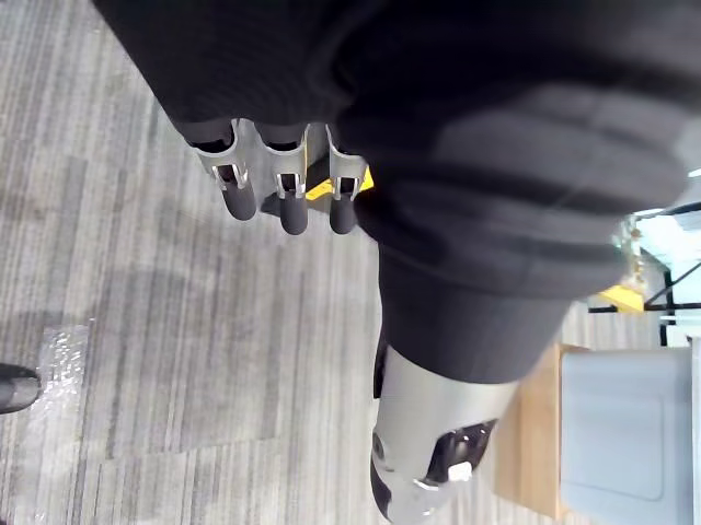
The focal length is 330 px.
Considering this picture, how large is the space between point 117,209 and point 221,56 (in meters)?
0.567

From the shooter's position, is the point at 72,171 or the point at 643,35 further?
the point at 72,171

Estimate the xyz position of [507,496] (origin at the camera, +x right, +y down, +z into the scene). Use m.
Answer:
(0.500, 0.753, 1.120)

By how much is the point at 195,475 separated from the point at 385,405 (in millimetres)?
602

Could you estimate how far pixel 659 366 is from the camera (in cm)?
85.4

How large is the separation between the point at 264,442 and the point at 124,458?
0.717 feet

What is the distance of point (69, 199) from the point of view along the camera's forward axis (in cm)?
47.7

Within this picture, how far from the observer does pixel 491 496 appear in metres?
1.062

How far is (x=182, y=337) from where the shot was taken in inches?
21.73

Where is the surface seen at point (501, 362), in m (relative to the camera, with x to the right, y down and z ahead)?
(0.030, 0.019, 0.070)

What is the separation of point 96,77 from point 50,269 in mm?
302

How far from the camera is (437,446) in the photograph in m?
0.095

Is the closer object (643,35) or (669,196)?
(643,35)

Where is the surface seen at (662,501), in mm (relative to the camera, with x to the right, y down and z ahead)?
(743, 561, 797)

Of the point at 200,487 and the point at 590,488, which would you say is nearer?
the point at 200,487

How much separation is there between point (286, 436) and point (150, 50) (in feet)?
2.277

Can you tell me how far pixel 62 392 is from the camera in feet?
1.505

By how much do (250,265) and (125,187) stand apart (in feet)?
0.747

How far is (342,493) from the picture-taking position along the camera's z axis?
716mm

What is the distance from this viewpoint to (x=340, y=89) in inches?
2.26

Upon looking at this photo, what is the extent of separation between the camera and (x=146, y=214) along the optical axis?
533 millimetres

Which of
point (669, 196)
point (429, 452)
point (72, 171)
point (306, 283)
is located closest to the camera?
point (669, 196)

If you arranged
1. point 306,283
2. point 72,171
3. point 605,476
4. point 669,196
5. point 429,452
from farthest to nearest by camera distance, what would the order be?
point 605,476 → point 306,283 → point 72,171 → point 429,452 → point 669,196
